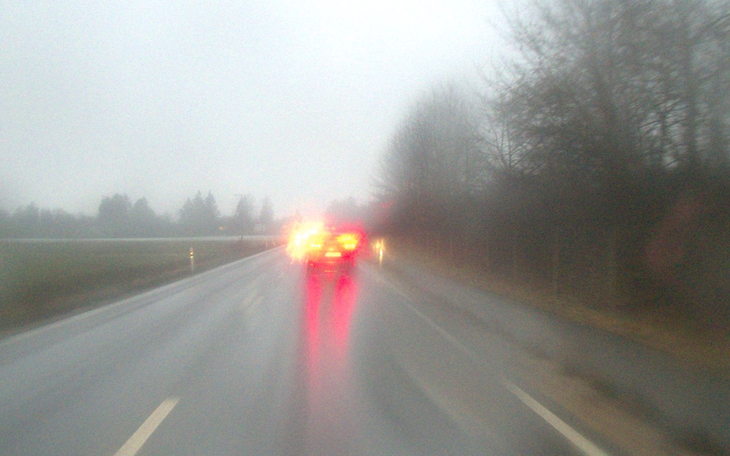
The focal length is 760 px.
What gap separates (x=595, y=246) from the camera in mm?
23518

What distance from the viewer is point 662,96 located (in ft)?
59.3

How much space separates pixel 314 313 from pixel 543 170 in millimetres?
8650

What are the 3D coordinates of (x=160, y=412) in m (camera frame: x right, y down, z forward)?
(-1.74, 1.50, 6.40)

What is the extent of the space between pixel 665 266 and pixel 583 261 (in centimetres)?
472

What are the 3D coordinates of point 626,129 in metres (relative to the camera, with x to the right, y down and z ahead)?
(5.97, -2.15, 17.63)

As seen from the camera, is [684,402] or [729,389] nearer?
[684,402]

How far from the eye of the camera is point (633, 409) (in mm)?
7460

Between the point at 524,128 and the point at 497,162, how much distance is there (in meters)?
8.08

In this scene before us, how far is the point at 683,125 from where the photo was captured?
1884 centimetres

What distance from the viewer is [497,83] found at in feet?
96.2

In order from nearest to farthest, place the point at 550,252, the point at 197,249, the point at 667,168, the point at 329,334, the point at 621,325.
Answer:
the point at 621,325 < the point at 667,168 < the point at 329,334 < the point at 550,252 < the point at 197,249

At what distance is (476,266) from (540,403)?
31.6 metres

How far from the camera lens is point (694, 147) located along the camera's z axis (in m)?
19.1

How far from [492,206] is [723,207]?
19383 millimetres

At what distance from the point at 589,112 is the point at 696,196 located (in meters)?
3.19

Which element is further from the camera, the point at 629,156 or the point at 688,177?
the point at 629,156

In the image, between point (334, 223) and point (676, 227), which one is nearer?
point (676, 227)

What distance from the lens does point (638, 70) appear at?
16.8 m

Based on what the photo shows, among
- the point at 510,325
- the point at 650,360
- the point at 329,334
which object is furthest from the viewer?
the point at 329,334

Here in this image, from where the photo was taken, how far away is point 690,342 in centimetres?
1274

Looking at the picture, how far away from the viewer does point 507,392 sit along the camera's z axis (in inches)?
307

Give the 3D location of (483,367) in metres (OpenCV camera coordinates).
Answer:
(1.42, 1.59, 9.16)
